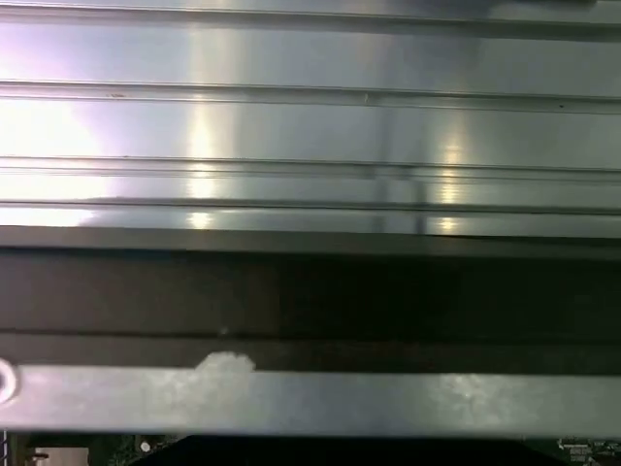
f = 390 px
[request] What distance separates pixel (250, 59) from the camera, in cm? Number only.
[reply] 21
[request] What depth does the camera see pixel (590, 216) at, in cm? Number only.
[reply] 23
[request] What is the Euclidean distance between pixel (36, 133) and pixel (590, 216), in cm? Number only.
[reply] 32
[request] What distance separates pixel (36, 133) from the camera, in cm? Number only.
[reply] 21
[request] What distance separates pixel (394, 136) from the camera, in cm? Number only.
[reply] 22
[request] distance from camera to pixel (375, 35), in cm? Number only.
[reply] 21
[request] Is pixel (512, 50) less than 10 centimeters out from the lens? Write 1 for yes and 0 for no.
[reply] 0
